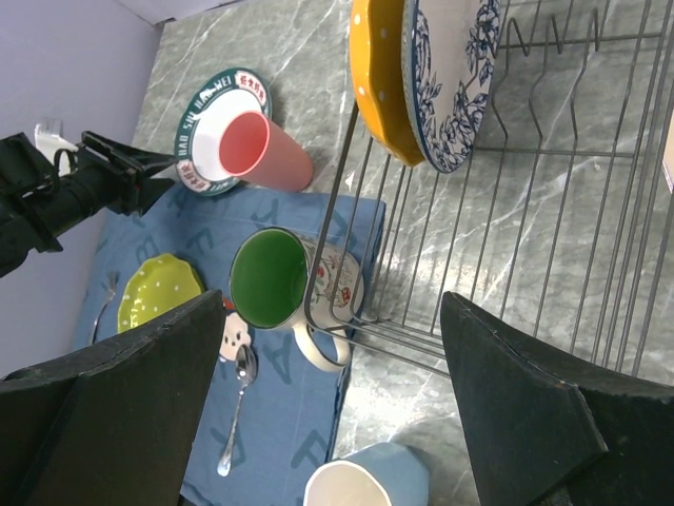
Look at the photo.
- Which side should I shove the blue-patterned plate at pixel column 450, row 37 from, left or right, so it slides out of the frame across the closer side edge?
= left
- If the wrist turned the camera away from the dish rack at pixel column 549, row 227, would it be turning left or right?
= left
